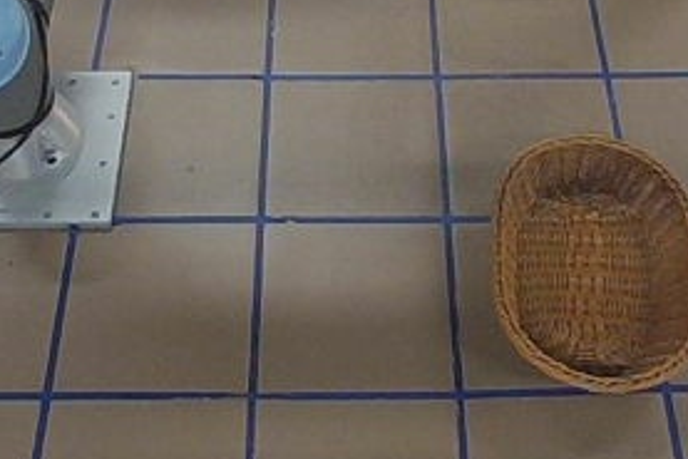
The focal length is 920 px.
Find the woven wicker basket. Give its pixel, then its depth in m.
(599, 264), 1.126 m
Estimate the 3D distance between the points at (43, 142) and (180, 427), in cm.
40.8
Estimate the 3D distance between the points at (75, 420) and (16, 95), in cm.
38.6
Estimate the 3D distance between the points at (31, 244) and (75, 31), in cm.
36.6
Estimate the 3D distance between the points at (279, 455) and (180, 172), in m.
0.414
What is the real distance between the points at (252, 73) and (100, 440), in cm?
56.0
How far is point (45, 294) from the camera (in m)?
1.131
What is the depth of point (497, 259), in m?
1.074
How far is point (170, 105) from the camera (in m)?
1.277
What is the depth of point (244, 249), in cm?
116.0
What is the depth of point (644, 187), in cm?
114.5
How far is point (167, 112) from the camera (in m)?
1.271
